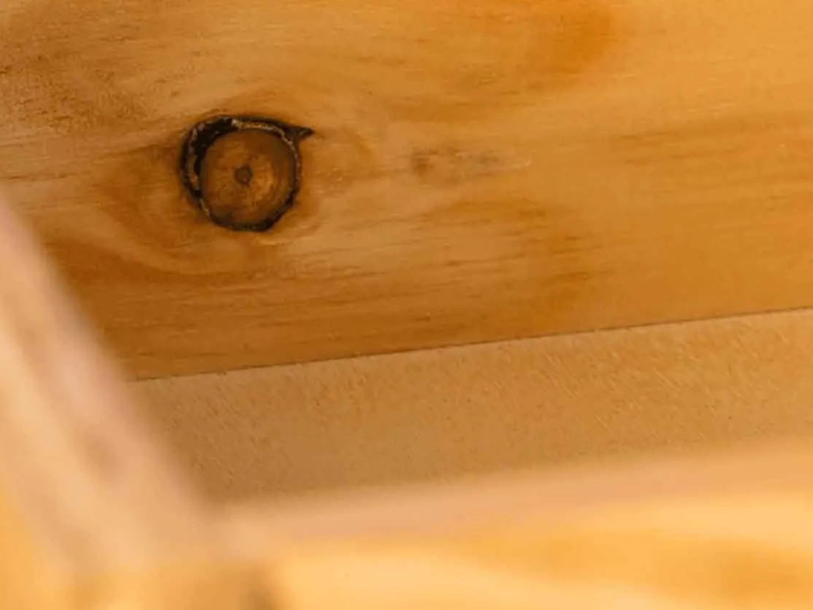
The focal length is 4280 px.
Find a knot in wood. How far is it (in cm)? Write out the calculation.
Location: (243, 170)
Opposite edges: (179, 171), (301, 167)
Size in the image = √((301 − 179)² + (171 − 167)²) = 122 px
True size ≈ 1.2 cm
Distance from the camera = focal length × true size ÷ size in the image = 4280 × 1.2 ÷ 122 = 42.1 cm
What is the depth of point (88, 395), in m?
0.263
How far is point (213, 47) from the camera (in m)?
0.410
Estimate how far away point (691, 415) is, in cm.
41.5
